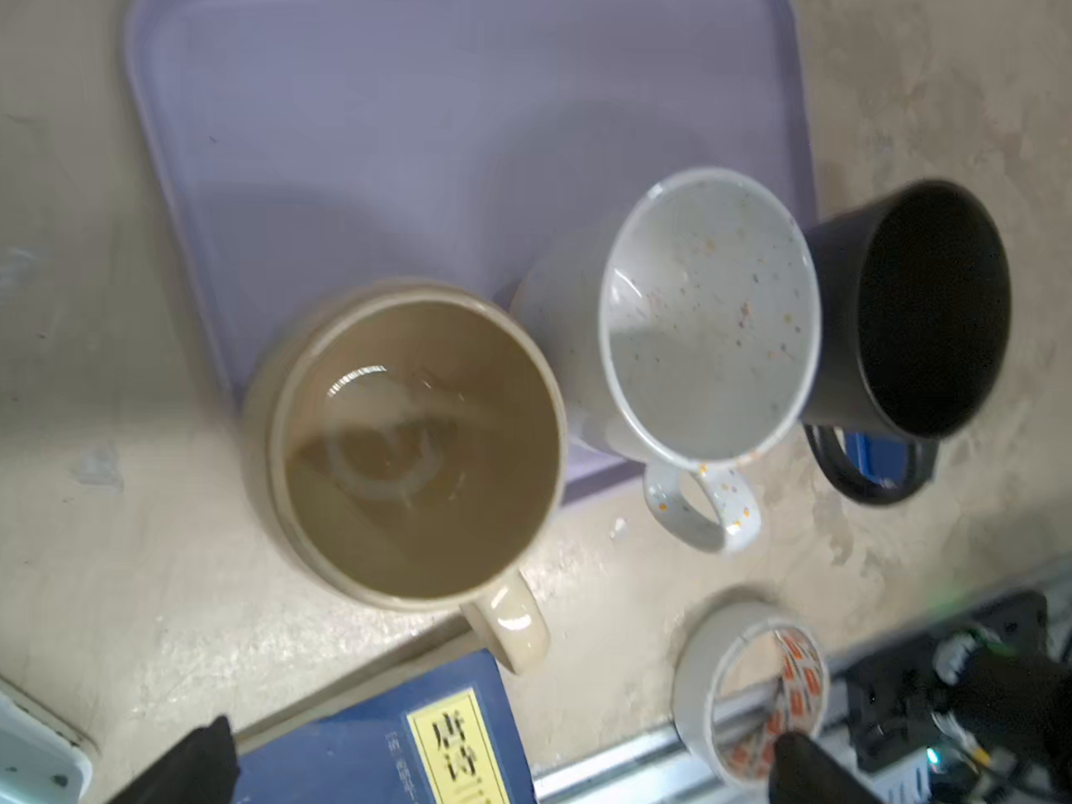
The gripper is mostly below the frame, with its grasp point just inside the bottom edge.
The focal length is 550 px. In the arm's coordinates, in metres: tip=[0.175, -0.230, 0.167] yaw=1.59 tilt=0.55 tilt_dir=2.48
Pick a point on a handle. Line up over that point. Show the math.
Handle: pixel (725, 534)
Spot straight below the gripper: (359, 557)
Gap right in the picture ≈ 0.114 m
Gap up in the picture ≈ 0.018 m
Picture right, in the arm's axes = (cos(yaw), sin(yaw)) = (cos(1.59), sin(1.59)) = (-0.019, 1.000)
Picture up, in the arm's axes = (-sin(yaw), cos(yaw)) = (-1.000, -0.019)
Move = gap right * picture right + gap up * picture up = 0.114 * (-0.019, 1.000) + 0.018 * (-1.000, -0.019) = (-0.020, 0.114) m
Target = tip + move = (0.175, -0.230) + (-0.020, 0.114) = (0.155, -0.116) m
Distance to move = sqrt((-0.020)^2 + 0.114^2) = 0.116 m
Lined up already (within 0.02 m)? 0.116 >= 0.02, so no
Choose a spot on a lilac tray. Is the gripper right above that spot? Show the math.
Lilac tray: pixel (390, 121)
Spot straight below the gripper: (359, 557)
Gap right in the picture ≈ 0.013 m
Gap up in the picture ≈ 0.170 m
Picture right, in the arm's axes = (cos(yaw), sin(yaw)) = (cos(1.59), sin(1.59)) = (-0.019, 1.000)
Picture up, in the arm's axes = (-sin(yaw), cos(yaw)) = (-1.000, -0.019)
Move = gap right * picture right + gap up * picture up = 0.013 * (-0.019, 1.000) + 0.170 * (-1.000, -0.019) = (-0.170, 0.010) m
Target = tip + move = (0.175, -0.230) + (-0.170, 0.010) = (0.005, -0.220) m
Distance to move = sqrt((-0.170)^2 + 0.010^2) = 0.170 m
Lined up (within 0.02 m)? 0.170 >= 0.02, so no
